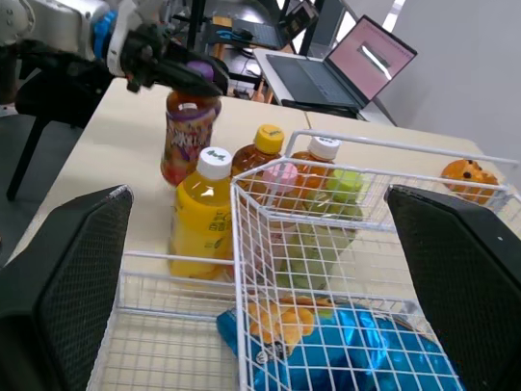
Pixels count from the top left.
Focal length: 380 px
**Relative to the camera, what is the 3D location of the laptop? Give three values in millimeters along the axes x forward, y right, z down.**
(1024, 344, -259)

